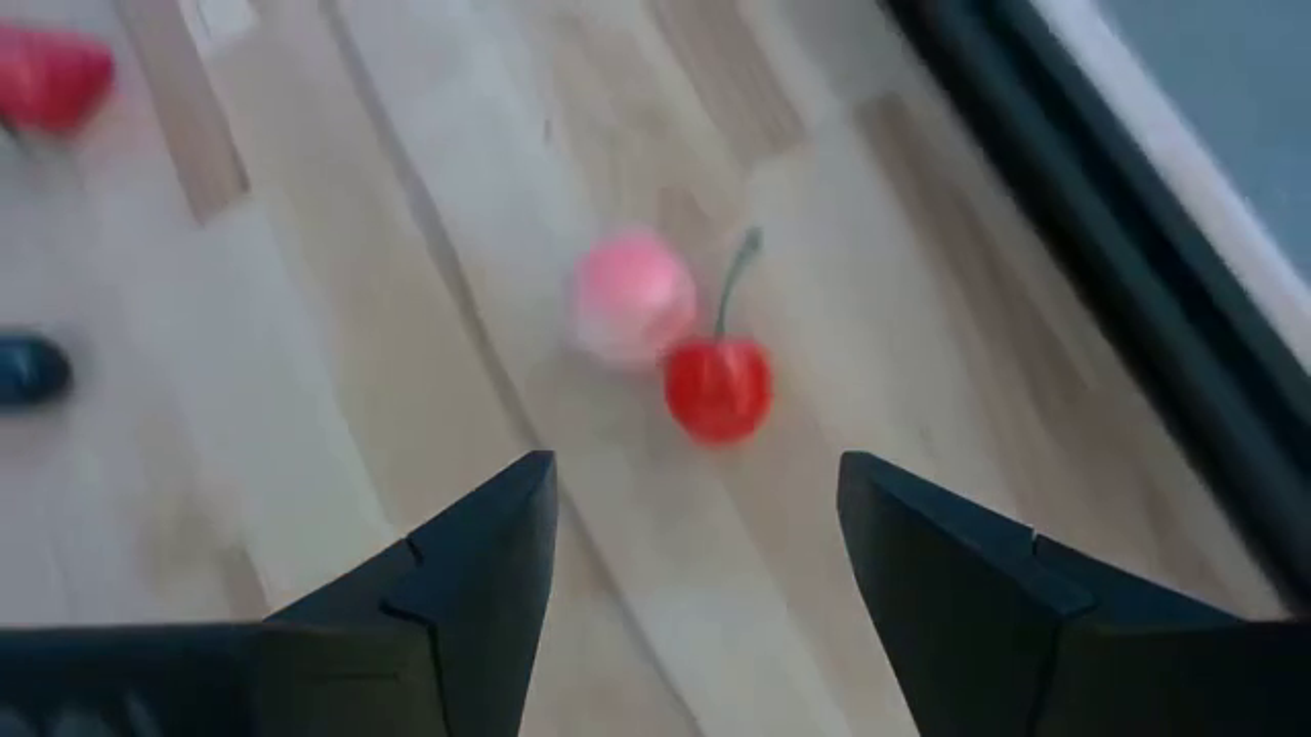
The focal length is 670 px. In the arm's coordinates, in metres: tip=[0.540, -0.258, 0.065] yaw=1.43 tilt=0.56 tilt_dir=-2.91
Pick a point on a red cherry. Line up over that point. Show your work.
Red cherry: pixel (717, 369)
Going straight down, the gripper lands at: (747, 477)
Gap right in the picture ≈ -0.005 m
Gap up in the picture ≈ 0.024 m
Picture right, in the arm's axes = (cos(yaw), sin(yaw)) = (cos(1.43), sin(1.43)) = (0.140, 0.990)
Picture up, in the arm's axes = (-sin(yaw), cos(yaw)) = (-0.990, 0.140)
Move = gap right × picture right + gap up × picture up = -0.005 × (0.140, 0.990) + 0.024 × (-0.990, 0.140) = (-0.024, -0.002) m
Target = tip + move = (0.540, -0.258) + (-0.024, -0.002) = (0.516, -0.260) m
Distance to move = √((-0.024)² + (-0.002)²) = 0.024 m
Lined up to begin with (within 0.02 m)? 0.024 ≥ 0.02, so no
